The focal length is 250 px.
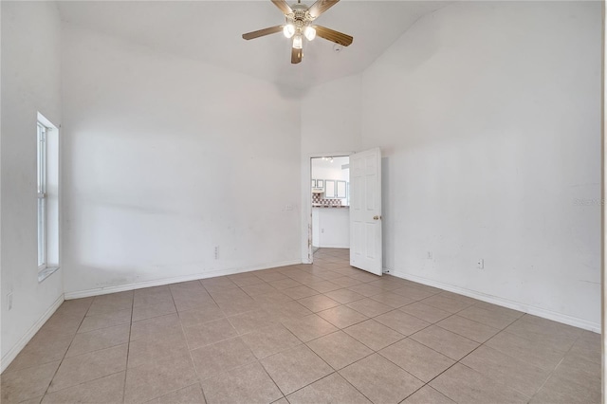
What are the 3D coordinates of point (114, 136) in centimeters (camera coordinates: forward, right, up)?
(326, -247, 86)

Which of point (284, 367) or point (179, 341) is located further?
point (179, 341)

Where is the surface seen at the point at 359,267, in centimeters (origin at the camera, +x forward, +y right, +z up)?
(441, 99, -116)

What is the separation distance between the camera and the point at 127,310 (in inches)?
108

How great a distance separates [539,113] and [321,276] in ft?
10.9

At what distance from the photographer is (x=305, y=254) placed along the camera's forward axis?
4.80 m

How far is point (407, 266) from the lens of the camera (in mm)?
3883

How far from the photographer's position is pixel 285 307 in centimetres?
281

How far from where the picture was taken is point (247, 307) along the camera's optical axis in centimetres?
281

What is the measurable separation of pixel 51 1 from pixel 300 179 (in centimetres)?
379

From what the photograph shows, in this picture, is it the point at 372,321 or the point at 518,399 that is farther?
the point at 372,321

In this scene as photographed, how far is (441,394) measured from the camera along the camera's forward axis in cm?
153

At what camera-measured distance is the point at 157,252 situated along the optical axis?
3.53 meters

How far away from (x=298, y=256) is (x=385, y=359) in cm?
299

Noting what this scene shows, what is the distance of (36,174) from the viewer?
2330 mm

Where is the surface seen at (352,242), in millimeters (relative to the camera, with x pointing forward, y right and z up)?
(4582, 895, -738)

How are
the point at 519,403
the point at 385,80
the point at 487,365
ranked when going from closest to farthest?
the point at 519,403 → the point at 487,365 → the point at 385,80

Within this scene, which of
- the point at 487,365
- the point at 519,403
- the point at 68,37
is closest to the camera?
the point at 519,403

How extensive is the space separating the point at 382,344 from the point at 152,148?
3.66 m

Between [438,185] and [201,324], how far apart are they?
11.0 feet

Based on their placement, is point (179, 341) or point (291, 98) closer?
point (179, 341)

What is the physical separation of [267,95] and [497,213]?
3865 mm

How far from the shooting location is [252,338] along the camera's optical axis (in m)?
2.18
